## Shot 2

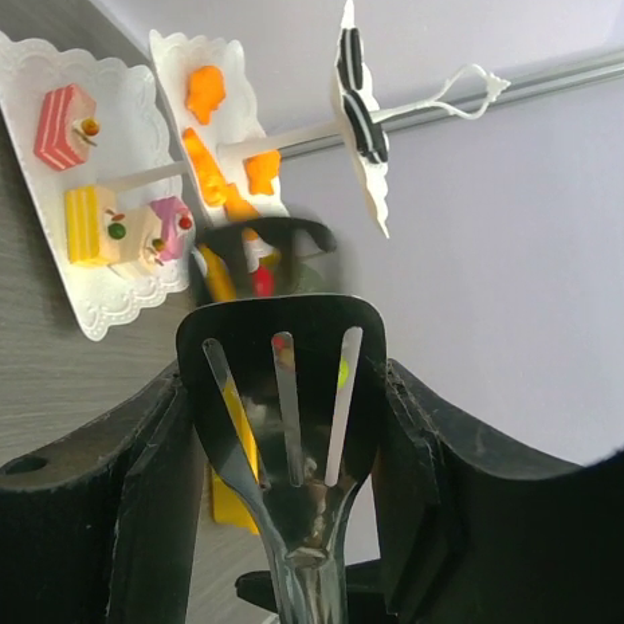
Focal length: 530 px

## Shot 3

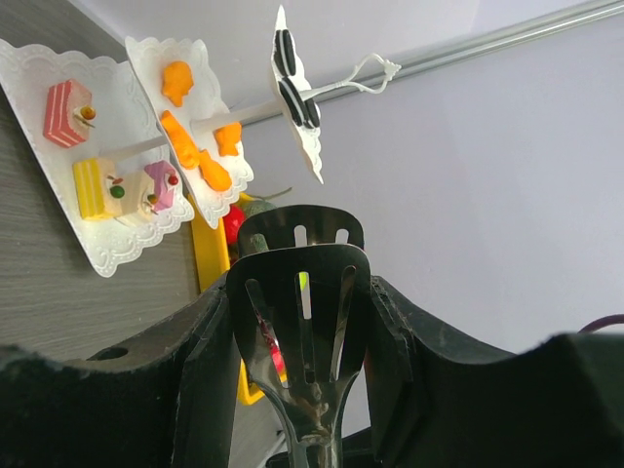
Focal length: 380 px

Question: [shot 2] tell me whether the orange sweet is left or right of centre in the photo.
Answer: left

